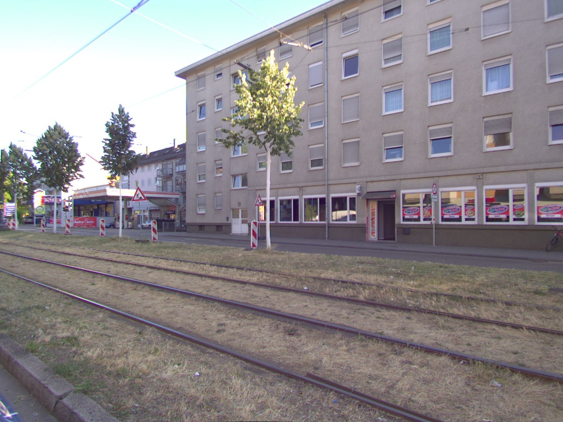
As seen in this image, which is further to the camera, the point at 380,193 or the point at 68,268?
the point at 380,193

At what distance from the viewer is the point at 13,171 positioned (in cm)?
3018

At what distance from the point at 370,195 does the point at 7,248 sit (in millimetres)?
19494

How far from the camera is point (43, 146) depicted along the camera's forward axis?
2462 centimetres

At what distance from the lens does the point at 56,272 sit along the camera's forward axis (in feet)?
29.8

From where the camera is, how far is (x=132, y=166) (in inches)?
785

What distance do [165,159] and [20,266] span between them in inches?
2087

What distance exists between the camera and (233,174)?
28323mm

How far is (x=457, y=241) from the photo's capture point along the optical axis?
60.7ft

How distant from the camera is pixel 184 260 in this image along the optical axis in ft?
39.2

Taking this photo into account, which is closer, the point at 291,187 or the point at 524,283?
the point at 524,283

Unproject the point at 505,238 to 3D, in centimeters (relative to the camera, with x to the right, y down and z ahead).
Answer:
(1056, 129, 1727)

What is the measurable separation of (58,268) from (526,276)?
11.7 meters

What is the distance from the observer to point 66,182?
25.4 meters

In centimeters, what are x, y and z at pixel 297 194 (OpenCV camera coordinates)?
(112, -112, 2444)

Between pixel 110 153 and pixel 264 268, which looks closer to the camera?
pixel 264 268

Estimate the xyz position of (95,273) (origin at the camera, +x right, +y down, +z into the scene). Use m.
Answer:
(-4.81, 1.57, 8.79)

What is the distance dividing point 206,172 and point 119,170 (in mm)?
12056

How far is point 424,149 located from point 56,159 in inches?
965

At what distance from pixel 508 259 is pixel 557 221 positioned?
4.21m

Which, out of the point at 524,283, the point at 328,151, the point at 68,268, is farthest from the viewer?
the point at 328,151

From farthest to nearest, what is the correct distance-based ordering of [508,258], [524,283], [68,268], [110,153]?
[110,153] > [508,258] > [68,268] > [524,283]

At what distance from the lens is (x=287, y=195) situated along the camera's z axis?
25002 mm
